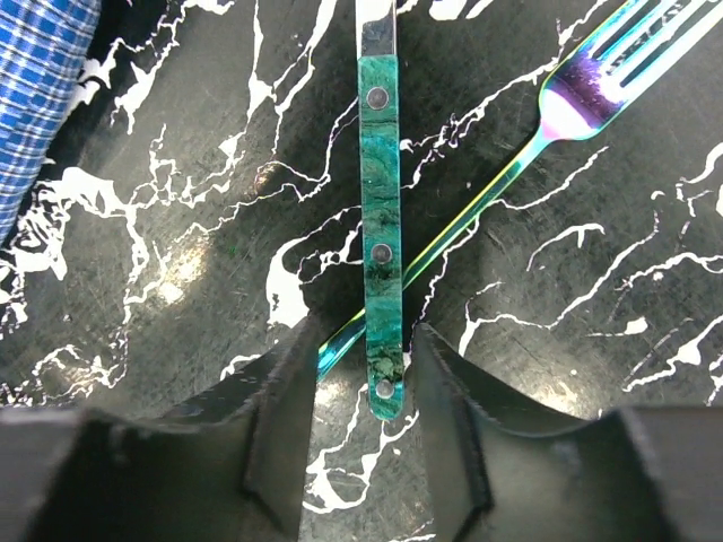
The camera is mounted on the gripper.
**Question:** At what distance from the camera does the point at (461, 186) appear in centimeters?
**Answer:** Seen from the camera, the point at (461, 186) lies at a depth of 14.6 cm.

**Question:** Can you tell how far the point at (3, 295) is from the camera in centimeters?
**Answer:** In camera coordinates, the point at (3, 295) has a depth of 16.8 cm.

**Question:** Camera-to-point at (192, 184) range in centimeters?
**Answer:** The depth of the point at (192, 184) is 15.3 cm.

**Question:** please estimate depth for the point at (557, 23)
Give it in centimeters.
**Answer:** The z-distance from the camera to the point at (557, 23) is 13.4 cm.

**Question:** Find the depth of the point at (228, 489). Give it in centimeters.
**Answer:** The distance from the camera to the point at (228, 489) is 6.1 cm.

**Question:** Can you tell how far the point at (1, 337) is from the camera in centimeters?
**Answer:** The camera is separated from the point at (1, 337) by 17.1 cm.

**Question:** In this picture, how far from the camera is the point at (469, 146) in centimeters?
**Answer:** By my estimate, the point at (469, 146) is 14.4 cm from the camera.

